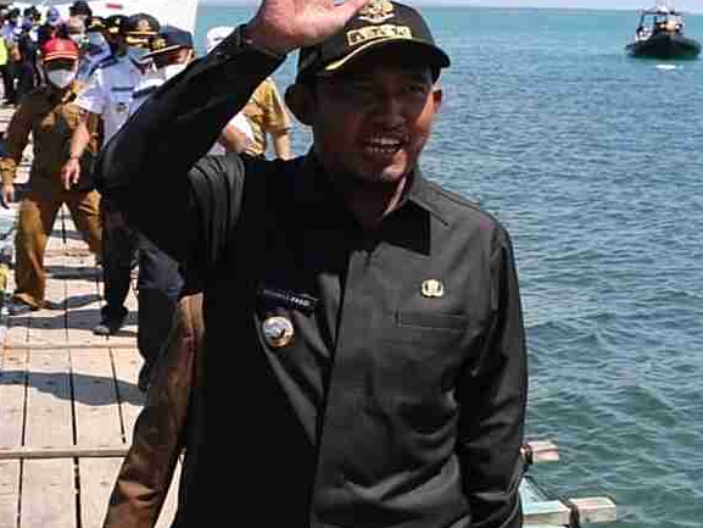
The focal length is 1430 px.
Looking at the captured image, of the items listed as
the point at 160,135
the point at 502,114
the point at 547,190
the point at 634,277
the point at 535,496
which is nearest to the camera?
the point at 160,135

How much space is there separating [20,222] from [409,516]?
27.3 feet

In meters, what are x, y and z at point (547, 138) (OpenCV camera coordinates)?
(5.64, -3.61, 41.34)

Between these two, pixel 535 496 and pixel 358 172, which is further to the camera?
pixel 535 496

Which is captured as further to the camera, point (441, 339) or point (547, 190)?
point (547, 190)

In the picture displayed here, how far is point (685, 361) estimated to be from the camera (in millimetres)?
15806

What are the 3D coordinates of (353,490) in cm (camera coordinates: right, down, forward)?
(1, 48, 301)

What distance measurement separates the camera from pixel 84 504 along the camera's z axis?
24.1ft

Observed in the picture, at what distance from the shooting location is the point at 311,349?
2.99 meters

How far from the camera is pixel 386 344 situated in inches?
117

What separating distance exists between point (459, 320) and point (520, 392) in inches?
11.9

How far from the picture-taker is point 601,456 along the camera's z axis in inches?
496

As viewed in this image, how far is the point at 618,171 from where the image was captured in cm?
3365

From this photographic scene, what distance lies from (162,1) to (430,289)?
161ft

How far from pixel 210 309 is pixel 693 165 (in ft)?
109

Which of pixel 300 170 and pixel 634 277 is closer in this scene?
pixel 300 170

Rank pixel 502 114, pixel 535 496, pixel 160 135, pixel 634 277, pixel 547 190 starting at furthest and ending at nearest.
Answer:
pixel 502 114 > pixel 547 190 > pixel 634 277 > pixel 535 496 > pixel 160 135

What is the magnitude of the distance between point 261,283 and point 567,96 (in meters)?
60.1

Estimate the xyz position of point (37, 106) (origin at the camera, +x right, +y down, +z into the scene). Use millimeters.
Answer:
(-2420, -1210, 10963)

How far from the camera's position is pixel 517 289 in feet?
10.7

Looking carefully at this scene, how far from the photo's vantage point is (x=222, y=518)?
313 centimetres

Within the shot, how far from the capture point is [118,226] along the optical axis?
9145 millimetres

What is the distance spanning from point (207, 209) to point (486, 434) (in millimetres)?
794
